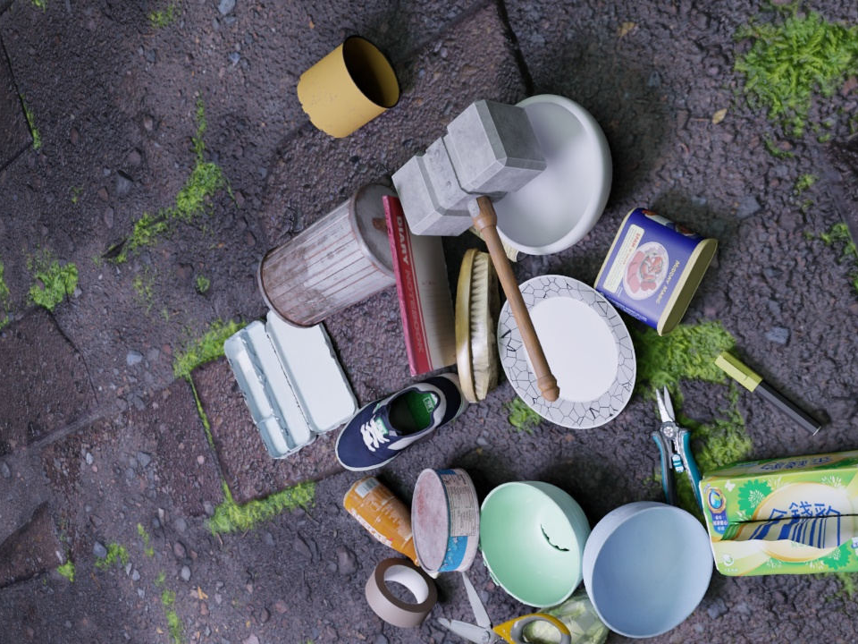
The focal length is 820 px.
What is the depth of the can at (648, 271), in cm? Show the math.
Edge pixels: (675, 223), (629, 315)
Physical size ~ 11.3 cm
Apparent size = sqrt((675 - 629)**2 + (315 - 223)**2) = 103 px
Depth = focal length * physical size / apparent size = 820 * 11.3 / 103 = 90.0 cm
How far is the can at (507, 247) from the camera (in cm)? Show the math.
Edge pixels: (472, 225), (520, 259)
Physical size ~ 7.2 cm
Apparent size = sqrt((520 - 472)**2 + (259 - 225)**2) = 59 px
Depth = focal length * physical size / apparent size = 820 * 7.2 / 59 = 100.1 cm
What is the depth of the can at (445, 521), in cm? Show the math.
Edge pixels: (443, 469), (446, 571)
Physical size ~ 13.1 cm
Apparent size = sqrt((446 - 443)**2 + (571 - 469)**2) = 102 px
Depth = focal length * physical size / apparent size = 820 * 13.1 / 102 = 105.3 cm
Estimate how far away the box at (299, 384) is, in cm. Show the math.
Edge pixels: (257, 320), (311, 443)
Physical size ~ 19.9 cm
Apparent size = sqrt((311 - 257)**2 + (443 - 320)**2) = 134 px
Depth = focal length * physical size / apparent size = 820 * 19.9 / 134 = 121.8 cm
